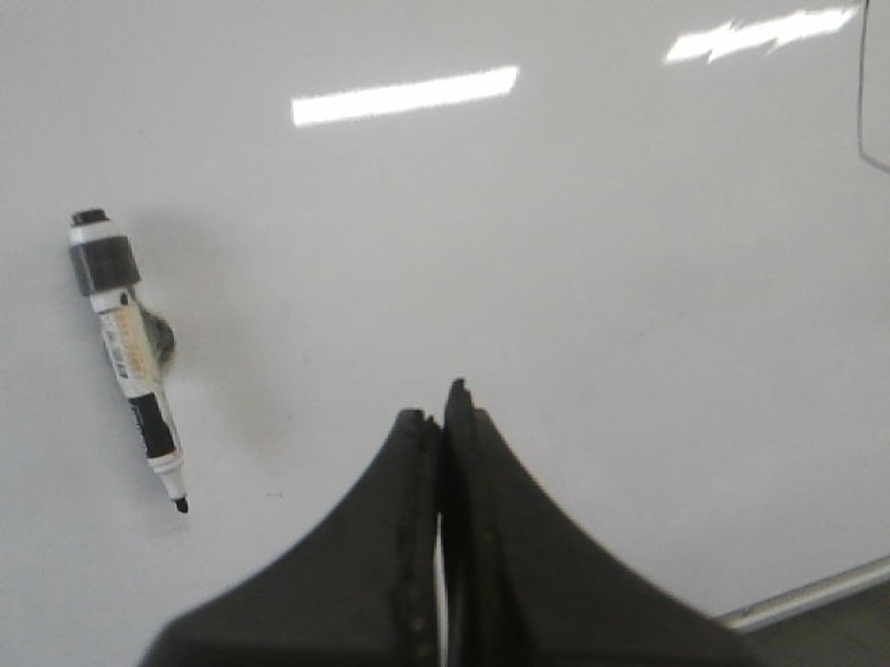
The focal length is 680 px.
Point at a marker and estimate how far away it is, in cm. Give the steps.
Location: (131, 355)
Endpoints: (86, 211), (186, 512)
Size in the image = √((186 − 86)² + (512 − 211)²) = 317 px
True size ≈ 14.0 cm
Distance = focal length × true size / size in the image = 680 × 14.0 / 317 = 30.0 cm
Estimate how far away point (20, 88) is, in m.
0.290
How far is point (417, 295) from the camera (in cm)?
34.8
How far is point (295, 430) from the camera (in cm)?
34.6
